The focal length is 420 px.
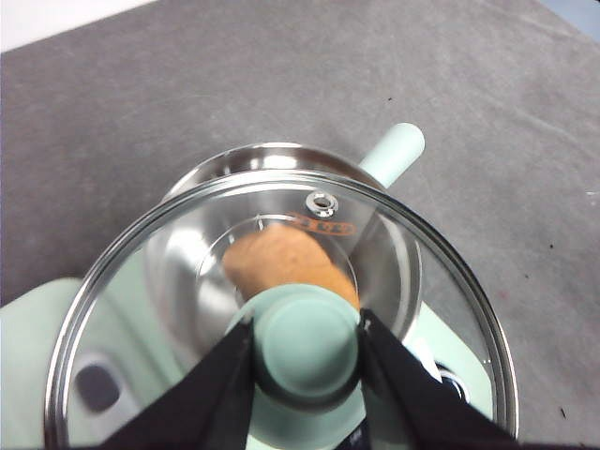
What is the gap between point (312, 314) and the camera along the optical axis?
11.1 centimetres

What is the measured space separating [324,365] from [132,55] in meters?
0.486

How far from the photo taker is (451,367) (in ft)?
1.006

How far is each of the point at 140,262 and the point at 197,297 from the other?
0.091 feet

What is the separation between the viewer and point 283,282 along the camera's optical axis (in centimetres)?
18.3

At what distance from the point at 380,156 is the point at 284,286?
217mm

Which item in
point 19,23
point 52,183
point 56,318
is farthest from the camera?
point 19,23

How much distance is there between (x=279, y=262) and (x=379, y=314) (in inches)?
2.07

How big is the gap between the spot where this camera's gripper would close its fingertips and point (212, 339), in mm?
68

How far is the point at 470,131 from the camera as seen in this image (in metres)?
0.513

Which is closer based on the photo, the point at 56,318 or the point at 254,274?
the point at 254,274

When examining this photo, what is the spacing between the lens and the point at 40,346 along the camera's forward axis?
9.68 inches

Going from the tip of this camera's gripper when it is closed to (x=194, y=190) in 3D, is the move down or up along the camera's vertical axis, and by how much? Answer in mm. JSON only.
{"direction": "up", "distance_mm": 43}

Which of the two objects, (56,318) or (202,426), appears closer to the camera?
(202,426)

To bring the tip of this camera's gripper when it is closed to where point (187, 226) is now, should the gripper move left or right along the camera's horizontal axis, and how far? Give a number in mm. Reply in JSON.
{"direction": "left", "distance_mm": 49}

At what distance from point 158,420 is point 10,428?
0.701ft

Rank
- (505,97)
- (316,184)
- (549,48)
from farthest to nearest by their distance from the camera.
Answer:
(549,48) → (505,97) → (316,184)

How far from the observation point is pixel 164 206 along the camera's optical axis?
0.537 feet

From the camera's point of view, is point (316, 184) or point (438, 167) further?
point (438, 167)

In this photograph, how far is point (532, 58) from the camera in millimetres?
603

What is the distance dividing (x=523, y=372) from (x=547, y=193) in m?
0.212

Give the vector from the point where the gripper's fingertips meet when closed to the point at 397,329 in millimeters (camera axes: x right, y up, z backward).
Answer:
(41, -18, -73)

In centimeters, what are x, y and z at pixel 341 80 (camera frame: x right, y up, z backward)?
(4.2, 17.8, -52.1)

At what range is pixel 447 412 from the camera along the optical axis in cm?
7.3

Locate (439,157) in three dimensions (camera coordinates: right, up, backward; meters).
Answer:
(0.150, 0.077, -0.485)

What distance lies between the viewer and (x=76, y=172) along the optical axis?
402 millimetres

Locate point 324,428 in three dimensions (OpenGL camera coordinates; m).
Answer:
(0.005, -0.054, -0.113)
